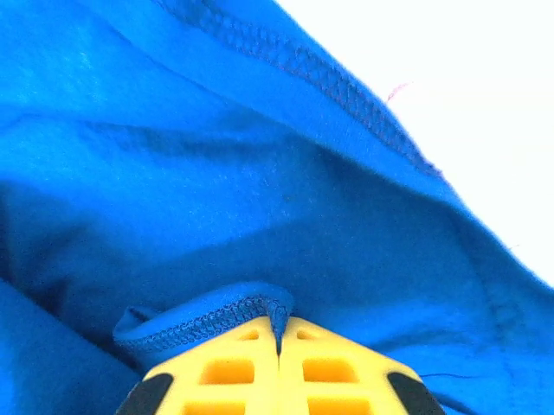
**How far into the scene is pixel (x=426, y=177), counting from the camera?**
0.086 meters

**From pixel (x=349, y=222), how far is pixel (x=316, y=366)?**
0.042 meters

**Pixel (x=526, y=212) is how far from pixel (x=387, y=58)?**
0.055 meters

